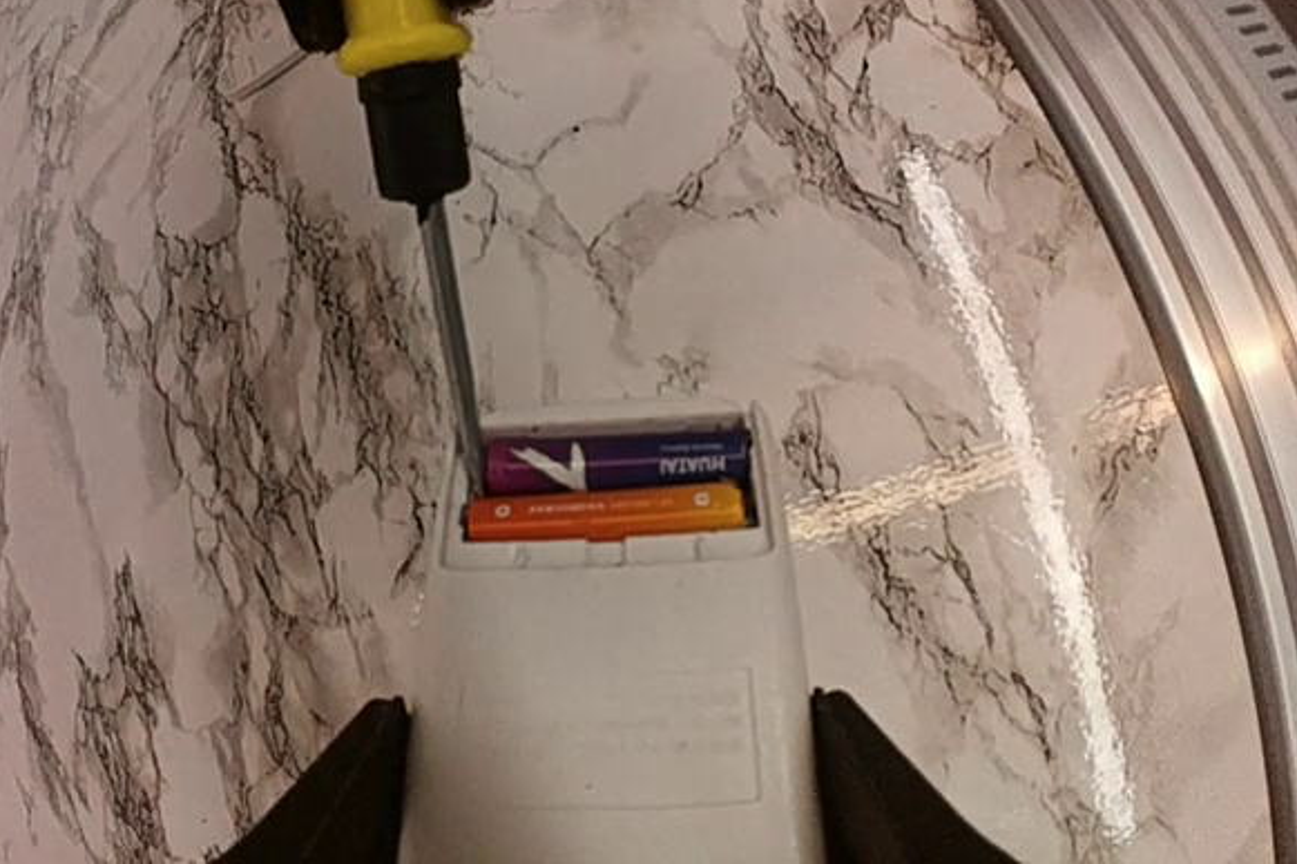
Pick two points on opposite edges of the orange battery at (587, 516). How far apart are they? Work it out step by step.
Actual span: about 4.3 cm
Opposite edges: (466, 524), (745, 506)
Span in pixels = sqrt((745 - 466)^2 + (524 - 506)^2) = 280 px
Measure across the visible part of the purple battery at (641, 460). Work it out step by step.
Actual span: about 4.2 cm
Opposite edges: (486, 468), (750, 456)
Span in pixels = sqrt((750 - 486)^2 + (468 - 456)^2) = 264 px
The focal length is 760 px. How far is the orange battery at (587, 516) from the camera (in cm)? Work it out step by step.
Distance = focal length * actual span / span in pixels = 760 * 4.3 / 280 = 11.7 cm
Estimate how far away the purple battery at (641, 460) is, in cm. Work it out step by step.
Distance = focal length * actual span / span in pixels = 760 * 4.2 / 264 = 12.1 cm
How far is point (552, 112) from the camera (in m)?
0.268
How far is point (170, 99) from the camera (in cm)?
33.8
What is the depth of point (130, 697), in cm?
24.3
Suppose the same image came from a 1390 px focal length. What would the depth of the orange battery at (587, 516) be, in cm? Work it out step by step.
Distance = focal length * actual span / span in pixels = 1390 * 4.3 / 280 = 21.3 cm
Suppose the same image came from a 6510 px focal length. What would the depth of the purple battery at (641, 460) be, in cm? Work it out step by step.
Distance = focal length * actual span / span in pixels = 6510 * 4.2 / 264 = 103.6 cm
